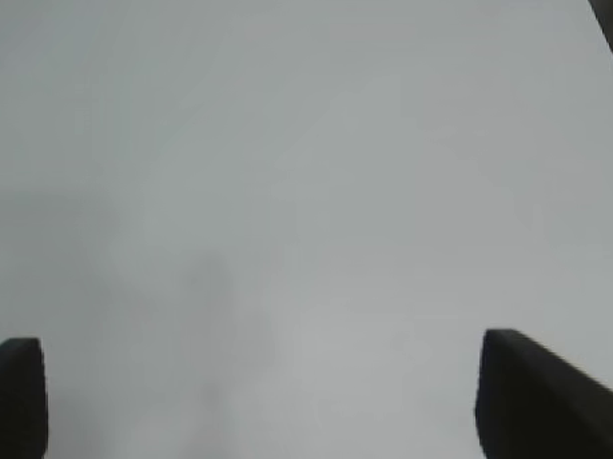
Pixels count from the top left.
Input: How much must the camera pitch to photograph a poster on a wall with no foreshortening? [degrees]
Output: About 58 deg
